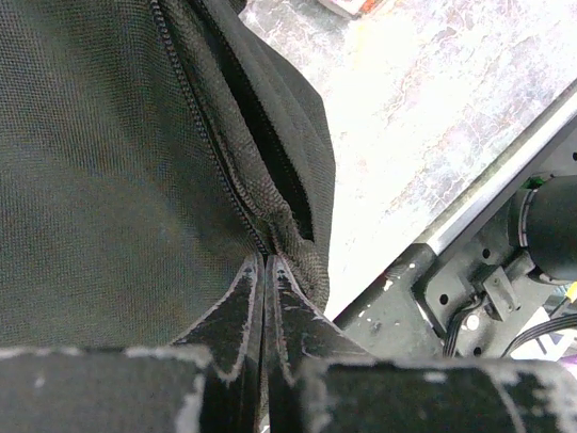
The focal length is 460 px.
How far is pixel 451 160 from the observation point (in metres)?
0.274

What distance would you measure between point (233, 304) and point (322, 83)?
0.164 m

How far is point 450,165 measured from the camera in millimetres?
274

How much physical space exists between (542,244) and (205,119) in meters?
0.206

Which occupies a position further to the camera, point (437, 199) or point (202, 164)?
point (437, 199)

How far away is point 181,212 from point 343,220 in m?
0.089

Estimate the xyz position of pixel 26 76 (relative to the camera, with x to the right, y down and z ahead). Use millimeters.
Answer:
(-91, -49, 155)

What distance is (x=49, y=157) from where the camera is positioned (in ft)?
0.536

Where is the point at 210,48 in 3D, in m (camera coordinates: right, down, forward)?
(-0.028, -0.061, 0.164)

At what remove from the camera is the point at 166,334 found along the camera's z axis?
192 mm

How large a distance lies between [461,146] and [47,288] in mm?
232

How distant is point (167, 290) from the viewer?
19.2cm

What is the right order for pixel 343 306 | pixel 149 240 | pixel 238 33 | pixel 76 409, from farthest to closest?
pixel 343 306, pixel 149 240, pixel 238 33, pixel 76 409

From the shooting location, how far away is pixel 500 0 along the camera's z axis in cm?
29.3

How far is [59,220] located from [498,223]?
0.237 m

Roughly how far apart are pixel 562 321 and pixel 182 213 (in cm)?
22.6

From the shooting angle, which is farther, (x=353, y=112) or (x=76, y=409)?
(x=353, y=112)

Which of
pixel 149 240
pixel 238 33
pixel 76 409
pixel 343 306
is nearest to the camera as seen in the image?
pixel 76 409

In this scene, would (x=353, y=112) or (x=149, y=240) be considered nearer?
(x=149, y=240)

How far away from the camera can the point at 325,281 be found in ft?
0.635

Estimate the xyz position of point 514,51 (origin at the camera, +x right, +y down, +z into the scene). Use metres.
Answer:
(0.144, -0.106, 0.297)

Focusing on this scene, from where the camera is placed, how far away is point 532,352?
0.983 ft

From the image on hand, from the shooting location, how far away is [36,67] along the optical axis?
15.6 cm
